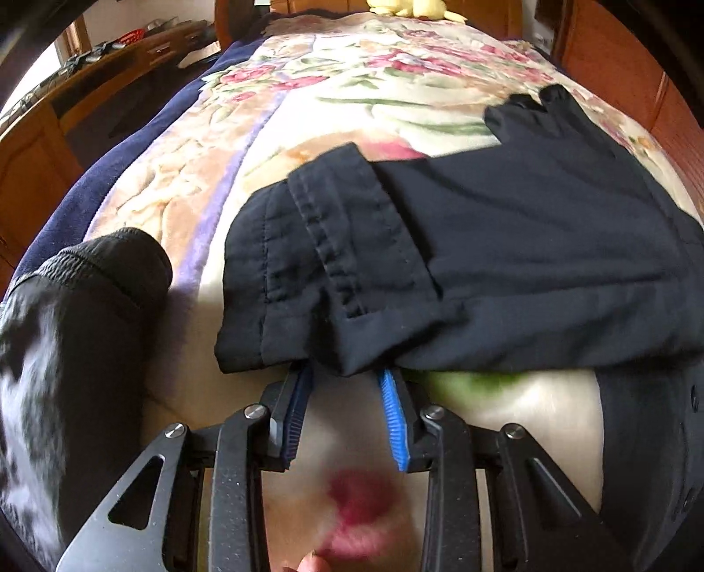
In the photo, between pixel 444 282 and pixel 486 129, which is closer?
pixel 444 282

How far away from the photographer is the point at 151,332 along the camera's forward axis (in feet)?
0.38

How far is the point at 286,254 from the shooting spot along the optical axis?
0.10m

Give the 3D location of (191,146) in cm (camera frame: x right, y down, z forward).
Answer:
(-15.4, -15.1, 20.9)

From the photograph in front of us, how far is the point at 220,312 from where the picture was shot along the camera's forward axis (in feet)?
0.40

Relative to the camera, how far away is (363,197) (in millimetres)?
106

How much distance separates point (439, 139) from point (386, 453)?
0.23 m

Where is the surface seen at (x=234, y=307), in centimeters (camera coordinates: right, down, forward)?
(-4.7, 0.5, 10.7)

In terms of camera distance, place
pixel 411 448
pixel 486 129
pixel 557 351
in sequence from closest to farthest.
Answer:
pixel 411 448 < pixel 557 351 < pixel 486 129

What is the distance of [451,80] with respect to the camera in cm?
28.6

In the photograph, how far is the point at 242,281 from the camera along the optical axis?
0.11 metres

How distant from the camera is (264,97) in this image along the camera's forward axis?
0.27 m

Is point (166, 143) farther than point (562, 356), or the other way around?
point (166, 143)

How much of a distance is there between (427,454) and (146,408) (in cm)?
12.4

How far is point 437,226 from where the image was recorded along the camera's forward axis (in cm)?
11.0

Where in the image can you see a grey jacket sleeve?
(74,335)

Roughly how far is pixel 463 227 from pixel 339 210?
55mm

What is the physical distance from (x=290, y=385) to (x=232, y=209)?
0.399 feet
